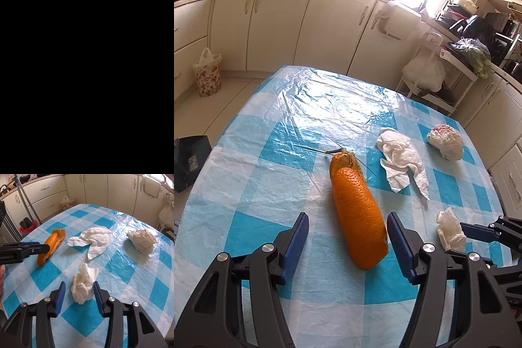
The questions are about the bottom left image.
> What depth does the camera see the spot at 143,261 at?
15.5 centimeters.
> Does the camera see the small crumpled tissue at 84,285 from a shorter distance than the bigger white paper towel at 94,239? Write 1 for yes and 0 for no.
1
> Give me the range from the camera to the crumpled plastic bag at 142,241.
15.0 centimeters.
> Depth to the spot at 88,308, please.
11.3 centimeters.
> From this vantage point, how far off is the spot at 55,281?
14.0 centimeters.
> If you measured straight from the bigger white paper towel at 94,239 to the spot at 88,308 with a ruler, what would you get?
13.9 centimeters.
